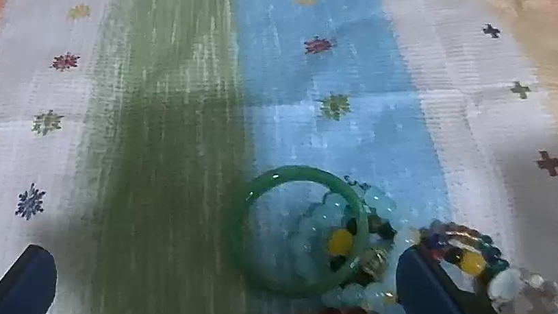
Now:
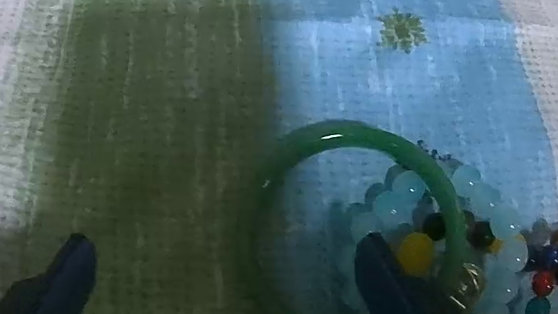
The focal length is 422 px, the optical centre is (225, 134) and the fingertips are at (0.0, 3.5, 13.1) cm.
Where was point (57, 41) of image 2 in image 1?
[113, 121]
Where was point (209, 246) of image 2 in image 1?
[212, 238]
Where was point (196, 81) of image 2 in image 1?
[203, 145]
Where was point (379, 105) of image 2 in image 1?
[318, 155]
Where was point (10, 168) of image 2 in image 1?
[90, 197]
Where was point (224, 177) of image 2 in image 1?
[221, 201]
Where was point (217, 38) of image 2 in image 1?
[215, 119]
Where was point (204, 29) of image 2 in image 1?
[207, 113]
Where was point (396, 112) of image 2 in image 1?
[329, 158]
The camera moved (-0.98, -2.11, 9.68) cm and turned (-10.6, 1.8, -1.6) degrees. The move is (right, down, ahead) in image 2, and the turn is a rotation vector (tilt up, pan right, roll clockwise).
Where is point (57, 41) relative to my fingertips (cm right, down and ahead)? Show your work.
In image 1: (113, 121)
Lens distortion: too large to triangulate
Estimated depth ≈ 15.9 cm
Right of the camera ≈ -6.8 cm
Down from the camera ≈ -3.8 cm
From the fingertips = (right, down, depth) − fingertips = (-6.8, -3.8, 15.9) − (0.0, 3.5, 13.1) = (-6.8, -7.3, 2.8) cm
Would closing now pinch that exact spot? no
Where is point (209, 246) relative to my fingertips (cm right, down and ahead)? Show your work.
In image 1: (212, 238)
Lens distortion: small
Corrected for the turn = (212, 238) rotated by (10.6, -1.8, 1.6) degrees = (197, 157)
Shift in y = 157 − 246 = -89 px
Pixels from centre = 157 − 134 = 23 px
Depth = (focal length × move down − pixels from centre × move ahead) ÷ shift = (422 × (-2.11) − 23 × 9.68) ÷ (-89) = (-890.42 − 222.64) ÷ (-89) = -1113.06 ÷ (-89) = 12.5 cm
Right of the camera = (x − centre x) × depth ÷ focal length = (209 − 225) × 12.5 ÷ 422 = -0.5 cm
Down from the camera = (y − centre y) × depth ÷ focal length = (246 − 134) × 12.5 ÷ 422 = 3.3 cm
From the fingertips = (right, down, depth) − fingertips = (-0.5, 3.3, 12.5) − (0.0, 3.5, 13.1) = (-0.5, -0.2, -0.6) cm
Would closing now pinch that exact spot? yes
